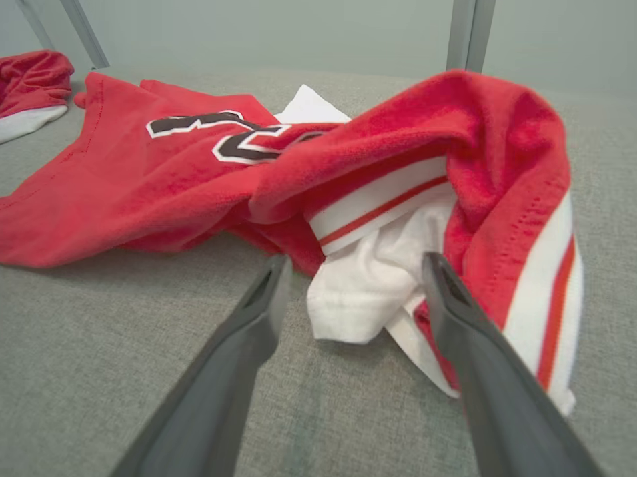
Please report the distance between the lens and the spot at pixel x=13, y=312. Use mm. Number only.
213
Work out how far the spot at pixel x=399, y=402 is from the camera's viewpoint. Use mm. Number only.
138
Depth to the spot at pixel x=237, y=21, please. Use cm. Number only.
70.2
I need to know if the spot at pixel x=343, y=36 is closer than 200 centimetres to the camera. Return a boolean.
true
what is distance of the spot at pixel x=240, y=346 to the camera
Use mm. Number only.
76
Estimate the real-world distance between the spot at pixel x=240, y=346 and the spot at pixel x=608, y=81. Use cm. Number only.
72.1
